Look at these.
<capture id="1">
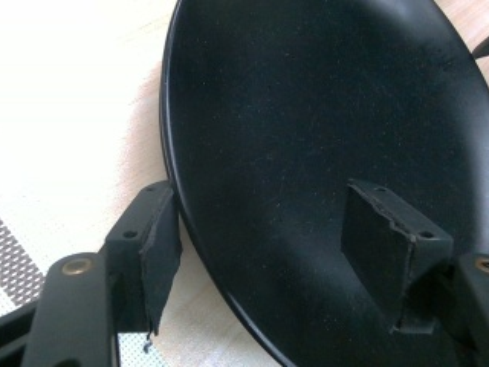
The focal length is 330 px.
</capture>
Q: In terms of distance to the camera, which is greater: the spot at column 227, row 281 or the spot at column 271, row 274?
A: spot at column 271, row 274
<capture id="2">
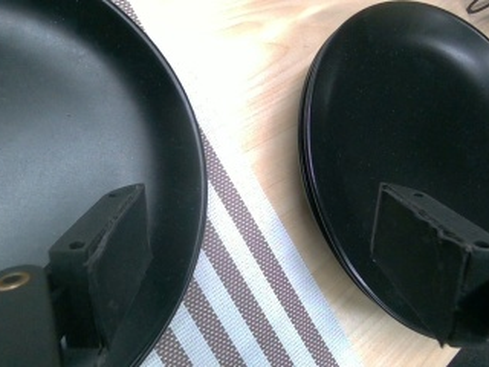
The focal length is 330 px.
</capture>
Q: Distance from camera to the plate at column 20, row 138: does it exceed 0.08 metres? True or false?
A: True.
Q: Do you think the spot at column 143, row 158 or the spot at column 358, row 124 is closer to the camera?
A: spot at column 143, row 158
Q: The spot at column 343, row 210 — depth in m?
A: 0.187
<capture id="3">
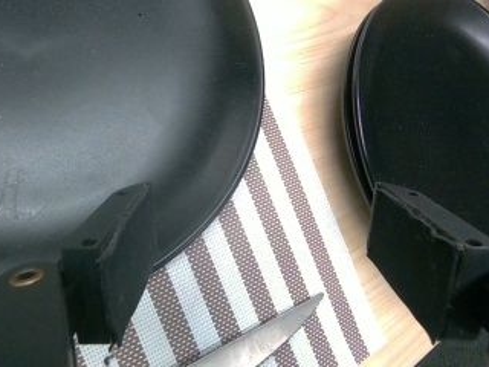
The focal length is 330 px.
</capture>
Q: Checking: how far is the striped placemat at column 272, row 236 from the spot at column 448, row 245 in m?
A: 0.118
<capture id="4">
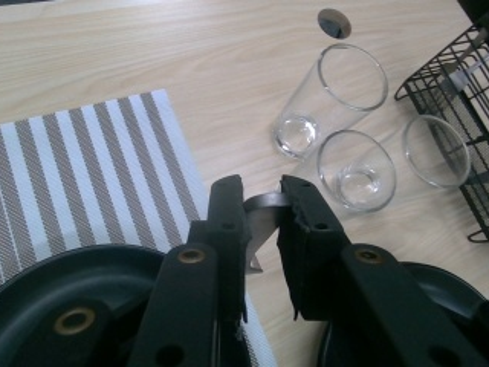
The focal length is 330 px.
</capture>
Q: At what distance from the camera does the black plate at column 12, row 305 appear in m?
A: 0.224
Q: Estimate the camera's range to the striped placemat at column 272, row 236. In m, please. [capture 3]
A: 0.184
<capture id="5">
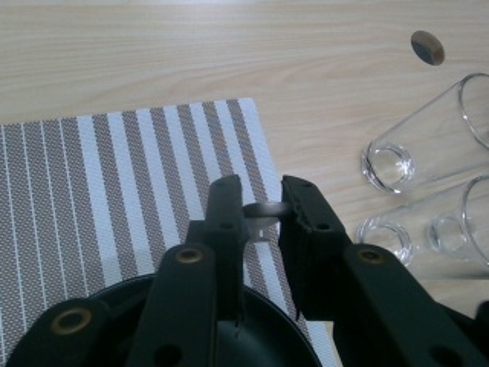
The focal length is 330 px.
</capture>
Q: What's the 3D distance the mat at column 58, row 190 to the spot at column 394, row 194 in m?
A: 0.292
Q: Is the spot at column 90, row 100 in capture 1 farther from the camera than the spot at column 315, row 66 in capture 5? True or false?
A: False.
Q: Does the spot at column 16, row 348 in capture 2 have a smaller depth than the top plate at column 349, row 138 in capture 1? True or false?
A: True.
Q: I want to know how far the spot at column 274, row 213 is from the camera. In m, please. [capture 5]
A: 0.099
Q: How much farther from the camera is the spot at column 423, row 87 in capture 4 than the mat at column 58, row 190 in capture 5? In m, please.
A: 0.176
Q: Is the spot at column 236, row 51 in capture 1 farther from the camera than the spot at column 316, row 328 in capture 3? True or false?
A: False.
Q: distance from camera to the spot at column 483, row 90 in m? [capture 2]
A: 0.254
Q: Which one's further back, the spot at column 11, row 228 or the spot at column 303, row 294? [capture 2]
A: spot at column 303, row 294
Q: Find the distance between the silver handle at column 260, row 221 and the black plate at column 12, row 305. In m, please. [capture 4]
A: 0.216
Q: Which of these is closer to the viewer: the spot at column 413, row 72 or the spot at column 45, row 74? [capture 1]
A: spot at column 45, row 74
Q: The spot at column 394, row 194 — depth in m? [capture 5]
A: 0.323
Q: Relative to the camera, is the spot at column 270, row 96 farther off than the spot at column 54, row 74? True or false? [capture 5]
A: True.
